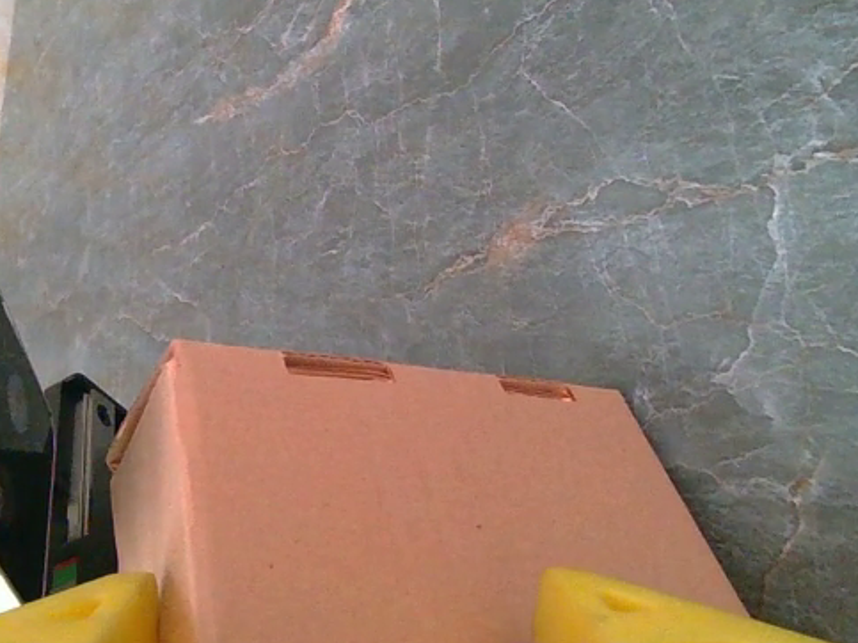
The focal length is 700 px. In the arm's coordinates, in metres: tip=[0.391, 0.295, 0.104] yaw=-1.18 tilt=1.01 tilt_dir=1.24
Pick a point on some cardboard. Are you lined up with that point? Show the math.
Cardboard: pixel (349, 523)
Where the gripper would land if lowered vertically: (349, 601)
Gap right in the picture: about 0.000 m
Gap up in the picture: about 0.011 m
Picture right, in the arm's axes = (cos(yaw), sin(yaw)) = (cos(-1.18), sin(-1.18)) = (0.381, -0.925)
Picture up, in the arm's axes = (-sin(yaw), cos(yaw)) = (0.925, 0.381)
Move = gap right * picture right + gap up * picture up = 0.000 * (0.381, -0.925) + 0.011 * (0.925, 0.381) = (0.010, 0.004) m
Goal = tip + move = (0.391, 0.295) + (0.010, 0.004) = (0.401, 0.299) m
Length of the move = sqrt(0.010^2 + 0.004^2) = 0.011 m
Lined up (within 0.02 m)? 0.011 < 0.02, so yes
